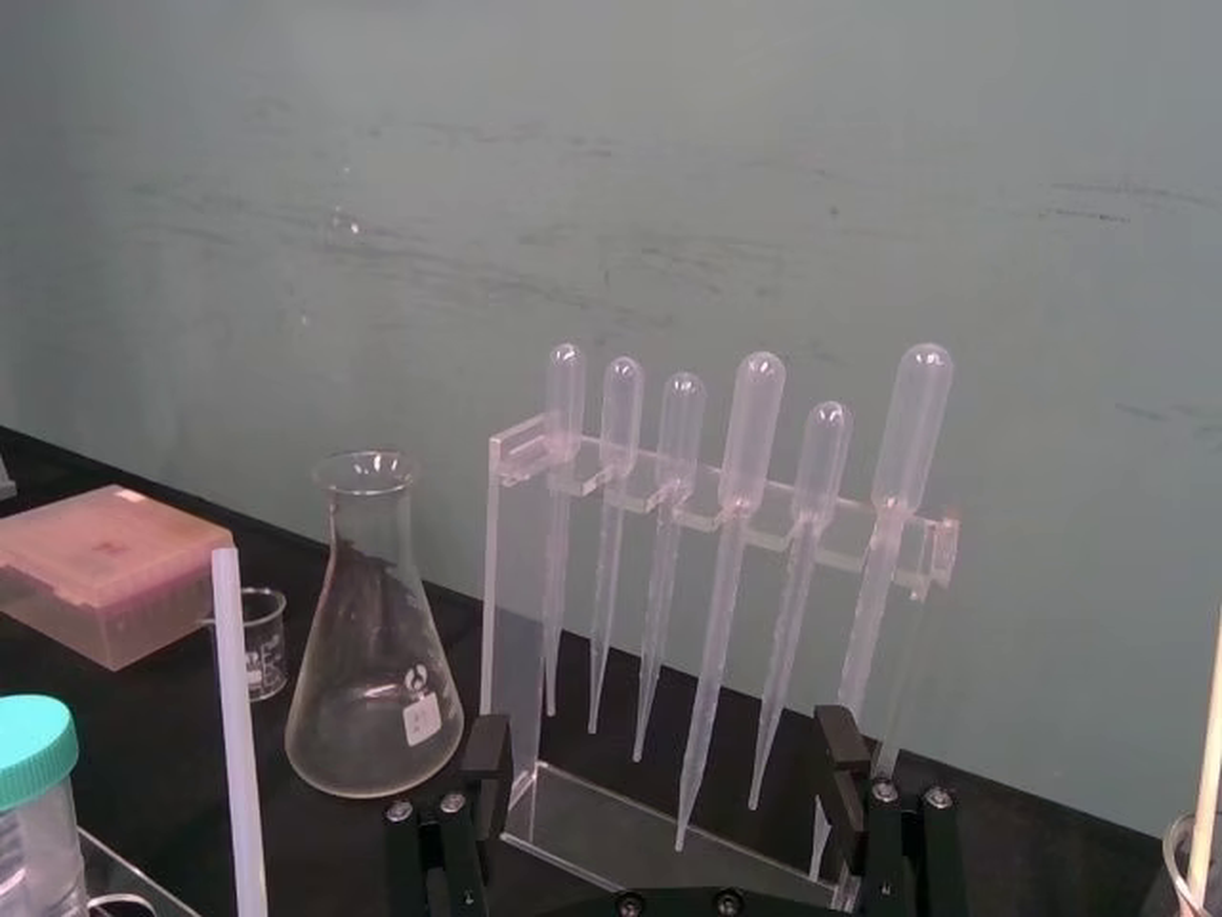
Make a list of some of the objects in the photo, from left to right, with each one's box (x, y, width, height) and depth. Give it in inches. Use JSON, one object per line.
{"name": "pink plastic box", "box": [0, 485, 233, 186], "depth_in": 15.9}
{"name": "small glass beaker", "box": [241, 588, 47, 115], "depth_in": 16.0}
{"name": "glass erlenmeyer flask", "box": [286, 451, 178, 348], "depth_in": 13.2}
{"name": "clear pipette rack", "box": [481, 415, 478, 489], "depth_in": 13.1}
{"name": "plastic transfer pipette", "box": [542, 344, 44, 372], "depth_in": 10.2}
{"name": "plastic transfer pipette", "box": [588, 355, 55, 379], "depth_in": 9.8}
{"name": "plastic transfer pipette", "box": [634, 373, 72, 389], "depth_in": 9.7}
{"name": "plastic transfer pipette", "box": [676, 352, 109, 498], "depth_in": 8.7}
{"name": "plastic transfer pipette", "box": [748, 401, 104, 409], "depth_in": 8.7}
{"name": "plastic transfer pipette", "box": [811, 344, 142, 531], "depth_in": 8.3}

